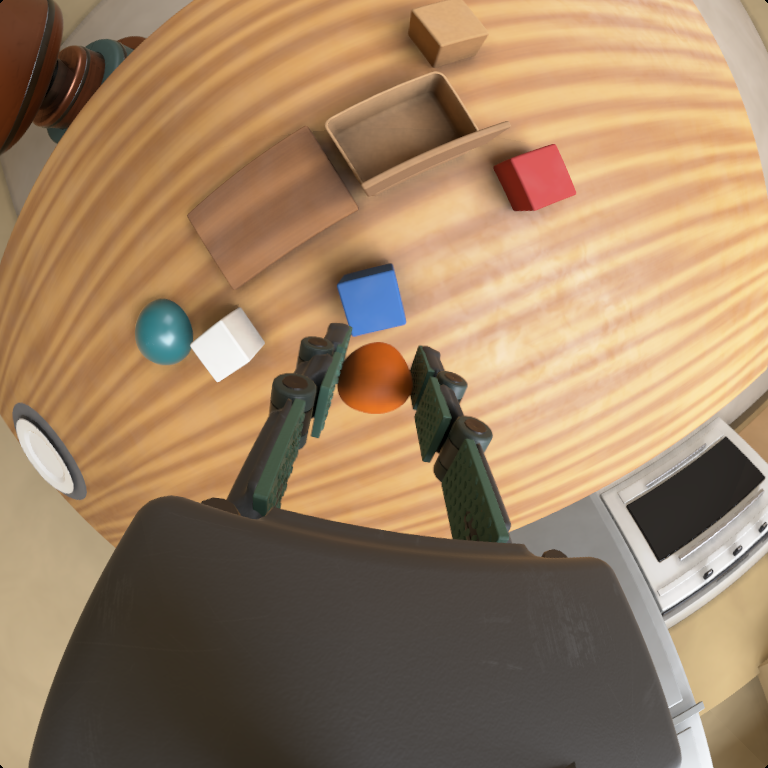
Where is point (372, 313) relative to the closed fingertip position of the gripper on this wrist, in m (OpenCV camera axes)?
(-0.010, -0.065, 0.159)

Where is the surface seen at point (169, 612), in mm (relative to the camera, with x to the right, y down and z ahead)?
(-25, 27, 25)

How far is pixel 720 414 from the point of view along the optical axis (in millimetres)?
1402

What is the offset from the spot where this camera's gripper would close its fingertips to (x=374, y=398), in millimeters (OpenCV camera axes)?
(-3, 14, -11)

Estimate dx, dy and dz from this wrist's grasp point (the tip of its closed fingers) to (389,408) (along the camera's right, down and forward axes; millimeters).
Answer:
(5, 20, -1)

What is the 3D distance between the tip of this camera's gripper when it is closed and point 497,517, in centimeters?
10.5

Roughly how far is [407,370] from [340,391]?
0.118 ft

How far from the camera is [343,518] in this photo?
57.0 centimetres

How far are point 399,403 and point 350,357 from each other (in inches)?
1.38

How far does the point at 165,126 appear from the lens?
0.849 feet

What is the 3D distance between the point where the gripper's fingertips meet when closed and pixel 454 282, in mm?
246

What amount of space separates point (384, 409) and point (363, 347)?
1.35 inches

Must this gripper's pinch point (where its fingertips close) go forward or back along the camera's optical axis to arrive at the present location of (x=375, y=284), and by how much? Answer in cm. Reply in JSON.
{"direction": "forward", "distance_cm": 14.4}

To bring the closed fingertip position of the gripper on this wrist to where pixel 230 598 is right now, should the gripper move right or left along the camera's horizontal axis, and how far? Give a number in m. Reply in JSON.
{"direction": "left", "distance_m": 0.017}

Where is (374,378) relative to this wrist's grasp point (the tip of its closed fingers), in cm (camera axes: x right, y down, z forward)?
(-0.3, 0.5, -1.4)

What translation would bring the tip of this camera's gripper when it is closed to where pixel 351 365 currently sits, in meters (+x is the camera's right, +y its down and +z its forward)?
(-0.014, -0.002, -0.007)

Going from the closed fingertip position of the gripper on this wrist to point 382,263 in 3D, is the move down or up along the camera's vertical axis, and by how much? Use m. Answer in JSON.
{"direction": "up", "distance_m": 0.132}

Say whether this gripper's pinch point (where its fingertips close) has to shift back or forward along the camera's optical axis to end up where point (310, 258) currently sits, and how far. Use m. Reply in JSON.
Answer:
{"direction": "forward", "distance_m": 0.187}

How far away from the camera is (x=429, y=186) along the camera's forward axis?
31.7cm

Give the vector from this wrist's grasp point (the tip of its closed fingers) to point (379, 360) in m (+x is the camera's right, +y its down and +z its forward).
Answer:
(0.000, -0.004, -0.010)
